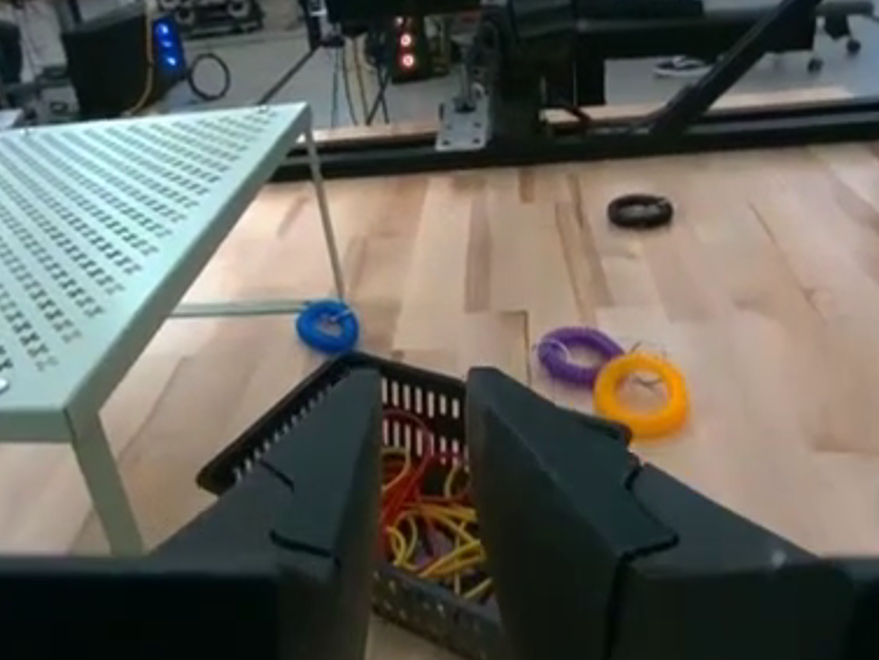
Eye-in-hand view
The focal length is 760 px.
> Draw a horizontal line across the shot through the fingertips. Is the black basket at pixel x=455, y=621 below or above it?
below
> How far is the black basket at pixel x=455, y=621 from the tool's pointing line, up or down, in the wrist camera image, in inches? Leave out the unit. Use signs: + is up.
-6.3
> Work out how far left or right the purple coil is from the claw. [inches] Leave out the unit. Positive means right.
4.9
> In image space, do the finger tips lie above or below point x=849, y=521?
above
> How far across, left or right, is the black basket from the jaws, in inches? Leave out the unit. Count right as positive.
1.0
